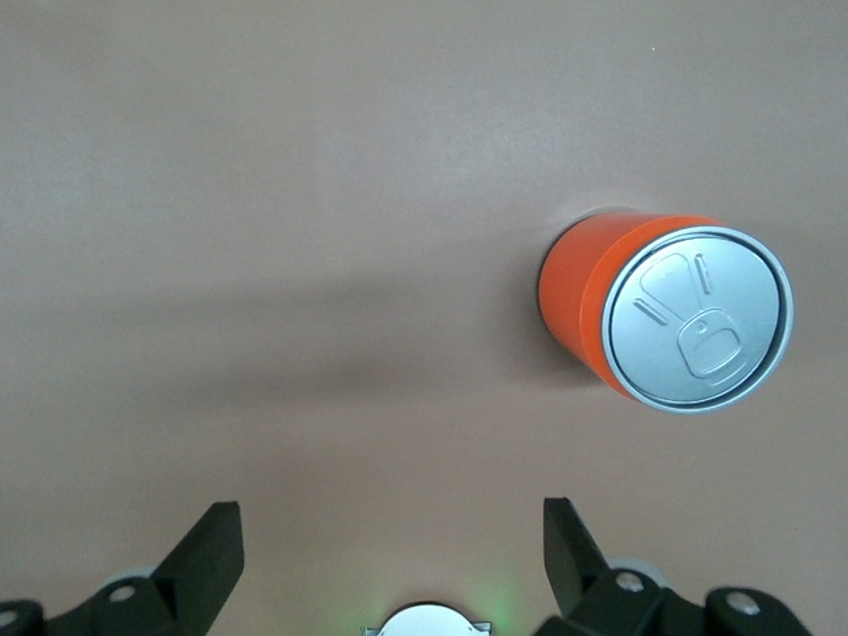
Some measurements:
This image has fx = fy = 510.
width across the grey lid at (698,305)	6 in
